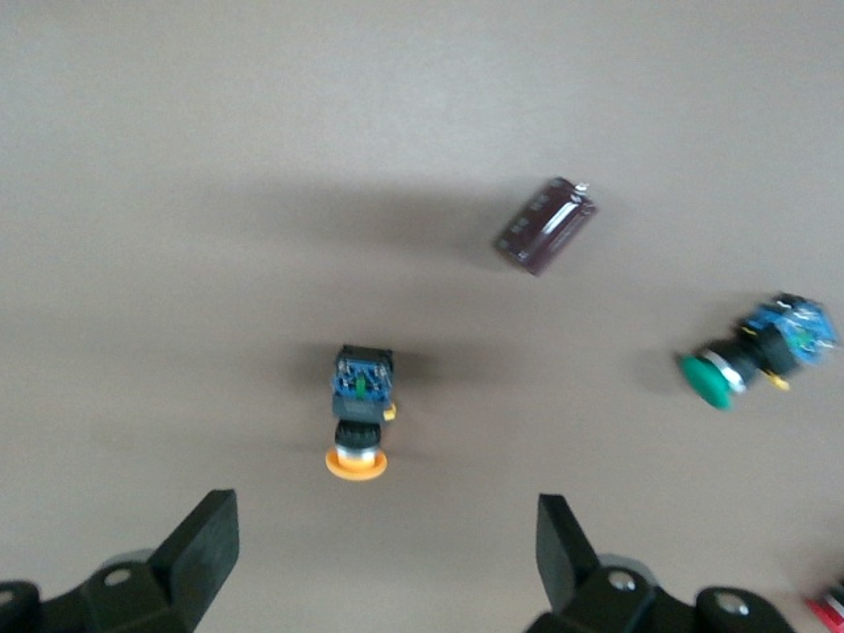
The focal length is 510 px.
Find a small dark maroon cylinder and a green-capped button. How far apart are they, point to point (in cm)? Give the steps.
Small dark maroon cylinder: at (543, 227), depth ≈ 28.0 cm
Green-capped button: at (752, 348), depth ≈ 30.4 cm
Difference across the image ≈ 14.8 cm
Depth difference = 30.4 - 28.0 = 2.4 cm
Total distance = √(difference across the image² + depth difference²) = √(14.8² + 2.4²) = 15.0 cm
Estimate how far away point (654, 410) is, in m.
0.339
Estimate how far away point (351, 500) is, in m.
0.362
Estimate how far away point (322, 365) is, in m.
0.333
